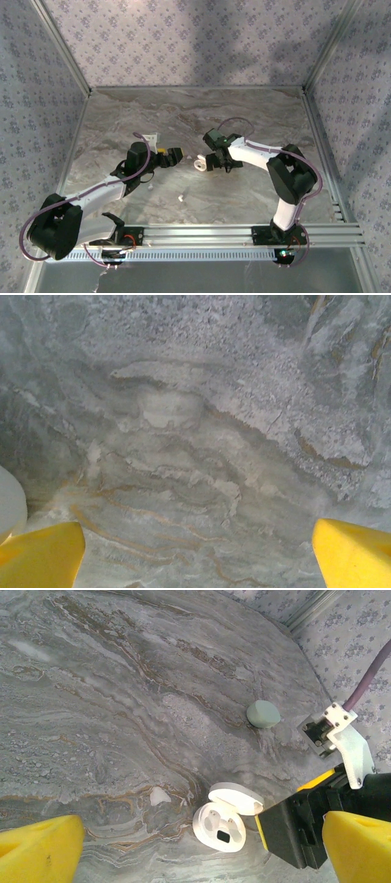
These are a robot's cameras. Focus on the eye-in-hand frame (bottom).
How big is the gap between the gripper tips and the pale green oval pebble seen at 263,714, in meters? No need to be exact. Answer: 0.29 m
